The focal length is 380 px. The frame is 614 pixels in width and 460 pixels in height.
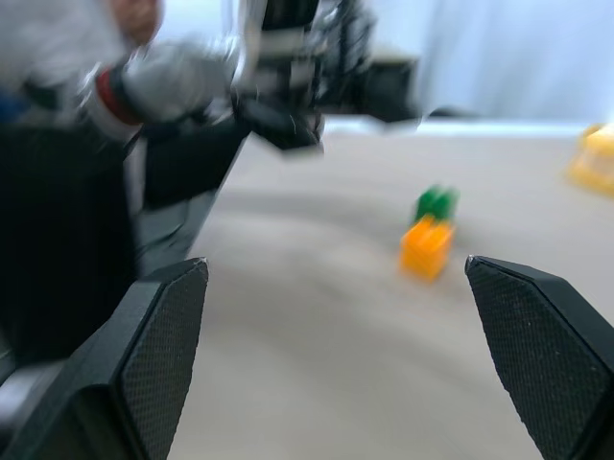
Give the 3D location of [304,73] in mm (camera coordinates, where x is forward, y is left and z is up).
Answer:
(291, 0, 119)

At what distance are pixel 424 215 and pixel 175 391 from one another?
0.32 metres

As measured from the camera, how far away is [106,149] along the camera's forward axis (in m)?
0.37

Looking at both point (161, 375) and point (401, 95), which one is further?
point (401, 95)

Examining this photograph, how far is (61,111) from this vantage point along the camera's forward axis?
340 millimetres

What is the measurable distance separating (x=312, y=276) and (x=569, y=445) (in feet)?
0.84

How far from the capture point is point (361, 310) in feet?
0.93

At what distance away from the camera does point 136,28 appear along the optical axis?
913mm

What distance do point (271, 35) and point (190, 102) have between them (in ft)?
0.34

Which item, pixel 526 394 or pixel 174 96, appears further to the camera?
pixel 174 96

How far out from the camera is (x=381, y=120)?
0.30 metres

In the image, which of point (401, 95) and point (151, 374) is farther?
point (401, 95)

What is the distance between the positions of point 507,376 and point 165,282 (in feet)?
0.25

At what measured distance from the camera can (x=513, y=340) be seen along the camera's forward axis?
0.266ft

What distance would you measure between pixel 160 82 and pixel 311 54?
0.448ft

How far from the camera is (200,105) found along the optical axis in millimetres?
361

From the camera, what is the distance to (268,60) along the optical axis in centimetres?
28.8

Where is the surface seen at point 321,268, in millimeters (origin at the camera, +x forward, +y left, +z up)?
(328, -15, -35)

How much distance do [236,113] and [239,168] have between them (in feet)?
0.81

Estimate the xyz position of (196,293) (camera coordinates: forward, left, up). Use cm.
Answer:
(8.8, 2.5, -1.5)

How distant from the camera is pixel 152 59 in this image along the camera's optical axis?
1.068 ft
